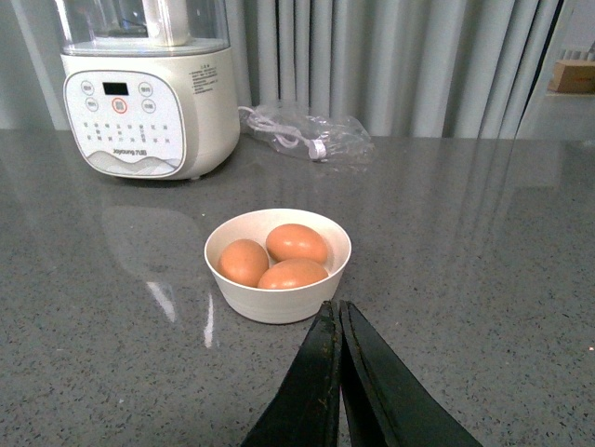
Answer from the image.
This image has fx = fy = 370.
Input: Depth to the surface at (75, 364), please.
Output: 10.1 inches.
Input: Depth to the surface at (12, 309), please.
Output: 12.0 inches.
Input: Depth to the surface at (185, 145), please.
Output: 18.0 inches.
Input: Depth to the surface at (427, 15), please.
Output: 24.1 inches.
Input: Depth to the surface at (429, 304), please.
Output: 12.2 inches.
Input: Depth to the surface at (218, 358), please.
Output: 10.3 inches.
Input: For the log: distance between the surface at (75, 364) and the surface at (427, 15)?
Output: 26.9 inches.
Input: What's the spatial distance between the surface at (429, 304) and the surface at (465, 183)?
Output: 10.9 inches.
